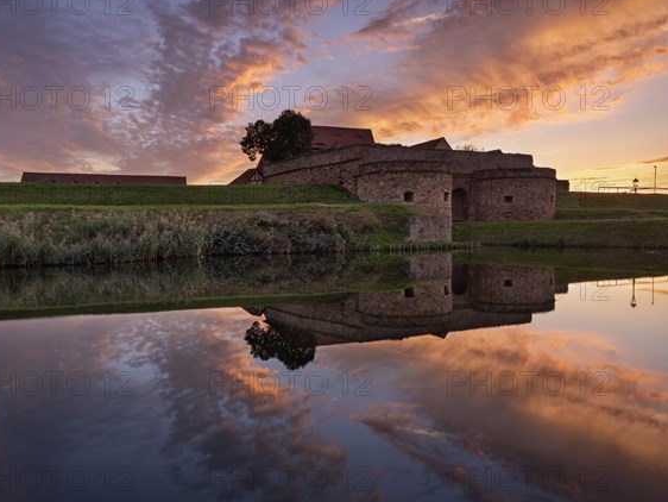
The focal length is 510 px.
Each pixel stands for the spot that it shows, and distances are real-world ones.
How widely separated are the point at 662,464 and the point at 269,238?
1926cm

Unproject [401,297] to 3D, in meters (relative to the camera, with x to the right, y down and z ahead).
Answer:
(1.20, 0.84, 9.08)

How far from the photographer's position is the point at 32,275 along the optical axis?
519 inches

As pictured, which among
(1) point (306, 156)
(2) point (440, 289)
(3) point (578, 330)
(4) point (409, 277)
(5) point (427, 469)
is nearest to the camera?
(5) point (427, 469)

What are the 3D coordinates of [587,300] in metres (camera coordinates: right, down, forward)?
(4.42, 0.86, 8.93)

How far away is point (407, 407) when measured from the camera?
356 cm

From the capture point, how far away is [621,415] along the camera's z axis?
134 inches

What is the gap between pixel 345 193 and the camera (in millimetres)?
35025

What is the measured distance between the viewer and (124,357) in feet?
16.8

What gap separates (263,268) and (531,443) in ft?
41.0

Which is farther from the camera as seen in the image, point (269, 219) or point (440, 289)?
point (269, 219)

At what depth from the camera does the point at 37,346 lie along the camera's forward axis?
18.2 feet

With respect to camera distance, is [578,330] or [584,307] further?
[584,307]

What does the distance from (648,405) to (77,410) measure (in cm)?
404

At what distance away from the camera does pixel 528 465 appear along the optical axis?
2.69m

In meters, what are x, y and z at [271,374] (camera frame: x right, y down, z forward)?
(-0.54, 1.07, 4.42)

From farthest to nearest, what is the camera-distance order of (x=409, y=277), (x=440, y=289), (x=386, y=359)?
(x=409, y=277)
(x=440, y=289)
(x=386, y=359)

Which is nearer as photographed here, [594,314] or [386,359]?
[386,359]

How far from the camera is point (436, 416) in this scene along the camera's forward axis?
132 inches

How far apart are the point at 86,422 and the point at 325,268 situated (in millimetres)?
11909

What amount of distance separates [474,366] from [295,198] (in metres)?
30.3

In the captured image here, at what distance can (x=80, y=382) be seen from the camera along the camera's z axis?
4.28 meters

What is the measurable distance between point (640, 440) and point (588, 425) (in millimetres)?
293
